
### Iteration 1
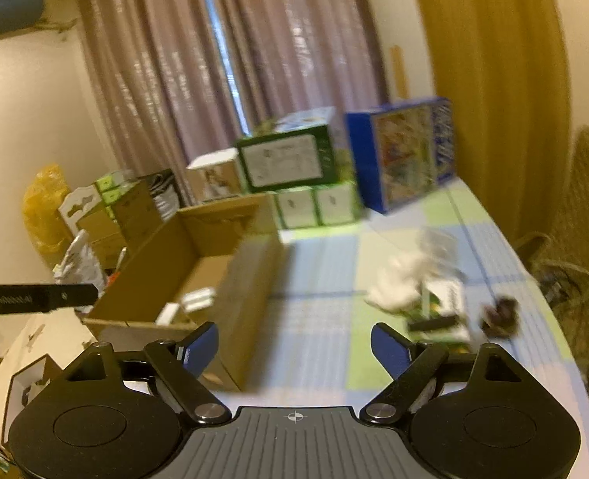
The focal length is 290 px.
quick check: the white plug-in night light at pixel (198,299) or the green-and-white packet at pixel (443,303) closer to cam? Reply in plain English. The white plug-in night light at pixel (198,299) and the green-and-white packet at pixel (443,303) differ in depth, and the closer of them is the green-and-white packet.
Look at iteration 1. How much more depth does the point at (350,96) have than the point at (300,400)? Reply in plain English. Behind the point at (300,400), at a greater camera distance, sits the point at (350,96), by 114.0 cm.
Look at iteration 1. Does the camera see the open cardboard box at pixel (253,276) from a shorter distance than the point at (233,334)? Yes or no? no

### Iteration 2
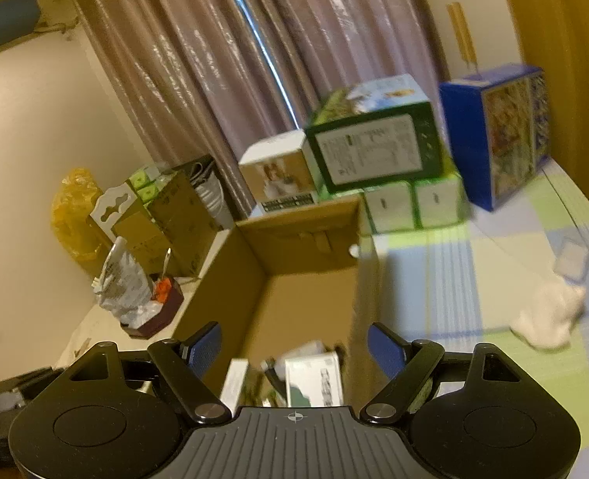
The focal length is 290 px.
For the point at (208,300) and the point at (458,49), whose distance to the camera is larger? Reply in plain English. Of the point at (208,300) and the point at (458,49), the more remote from the camera is the point at (458,49).
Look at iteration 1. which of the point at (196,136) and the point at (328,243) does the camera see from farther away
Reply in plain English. Of the pair the point at (196,136) and the point at (328,243), the one farther out is the point at (196,136).
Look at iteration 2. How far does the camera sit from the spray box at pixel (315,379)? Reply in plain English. The camera sees the spray box at pixel (315,379) at a depth of 26.8 cm.
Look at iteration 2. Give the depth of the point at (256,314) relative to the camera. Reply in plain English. Along the camera's viewing axis, the point at (256,314) is 48.0 cm out.
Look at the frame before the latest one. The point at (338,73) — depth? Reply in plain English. The camera depth at the point at (338,73) is 138.9 cm.
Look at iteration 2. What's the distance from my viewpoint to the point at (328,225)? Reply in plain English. Measured from the camera, the point at (328,225) is 43.4 cm away.
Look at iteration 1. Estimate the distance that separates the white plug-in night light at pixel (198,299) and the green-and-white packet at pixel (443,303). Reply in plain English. The white plug-in night light at pixel (198,299) and the green-and-white packet at pixel (443,303) are 36.0 cm apart.
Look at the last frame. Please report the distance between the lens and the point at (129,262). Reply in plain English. The z-distance from the camera to the point at (129,262) is 107.5 cm.
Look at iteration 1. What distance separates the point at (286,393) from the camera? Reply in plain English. The distance from the camera to the point at (286,393) comes out to 32.7 cm.
